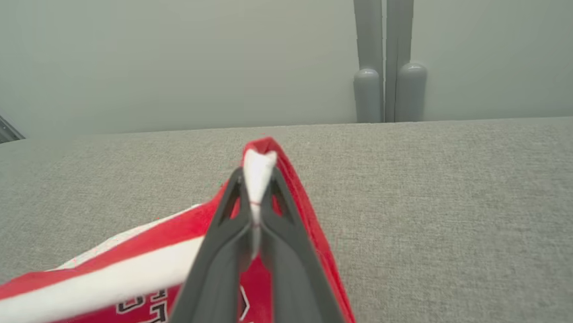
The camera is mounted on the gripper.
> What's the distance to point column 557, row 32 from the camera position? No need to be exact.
45 cm
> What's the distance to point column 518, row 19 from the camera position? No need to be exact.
44 cm
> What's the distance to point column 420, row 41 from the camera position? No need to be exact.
49 cm
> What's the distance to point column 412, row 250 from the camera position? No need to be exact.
20 cm
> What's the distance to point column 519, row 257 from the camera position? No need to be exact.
18 cm
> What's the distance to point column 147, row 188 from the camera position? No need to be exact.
28 cm
